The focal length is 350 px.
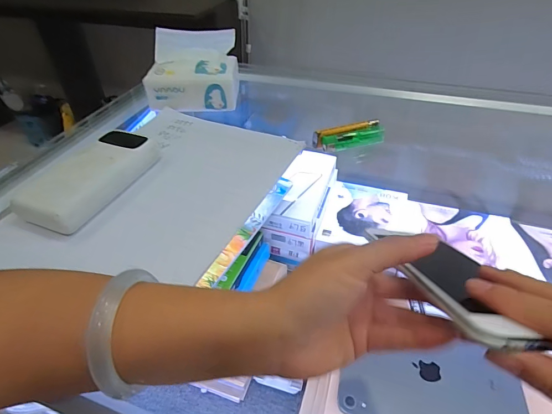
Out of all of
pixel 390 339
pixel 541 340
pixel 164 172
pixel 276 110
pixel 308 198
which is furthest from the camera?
pixel 276 110

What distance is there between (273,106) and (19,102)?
1941 mm

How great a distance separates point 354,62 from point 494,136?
80.5cm

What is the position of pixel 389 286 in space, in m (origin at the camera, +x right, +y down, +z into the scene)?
(0.073, 0.052, 0.232)

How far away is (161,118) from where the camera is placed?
472mm

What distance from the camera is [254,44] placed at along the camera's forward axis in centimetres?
144.8

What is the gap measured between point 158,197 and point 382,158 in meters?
0.521

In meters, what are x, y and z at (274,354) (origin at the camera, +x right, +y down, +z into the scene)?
(-0.001, 0.078, 0.188)

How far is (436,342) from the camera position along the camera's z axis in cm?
19.2

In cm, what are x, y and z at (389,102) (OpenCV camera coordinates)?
(28.8, -26.8, 91.5)

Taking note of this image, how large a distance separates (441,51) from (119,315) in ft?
5.242

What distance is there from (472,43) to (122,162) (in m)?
1.477

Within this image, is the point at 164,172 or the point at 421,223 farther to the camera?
the point at 421,223

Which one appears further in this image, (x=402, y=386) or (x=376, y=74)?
(x=376, y=74)

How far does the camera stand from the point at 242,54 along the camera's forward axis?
1.445 m

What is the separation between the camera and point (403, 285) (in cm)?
22.9

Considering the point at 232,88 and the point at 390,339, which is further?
the point at 232,88

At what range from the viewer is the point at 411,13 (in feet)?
4.580

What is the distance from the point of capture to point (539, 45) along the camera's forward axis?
4.199 ft

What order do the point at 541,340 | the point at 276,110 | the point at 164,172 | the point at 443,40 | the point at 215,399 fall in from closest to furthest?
the point at 541,340 → the point at 164,172 → the point at 215,399 → the point at 276,110 → the point at 443,40

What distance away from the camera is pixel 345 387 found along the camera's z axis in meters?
0.398

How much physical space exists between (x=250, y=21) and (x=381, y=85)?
620mm

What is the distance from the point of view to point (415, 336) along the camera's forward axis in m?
0.200
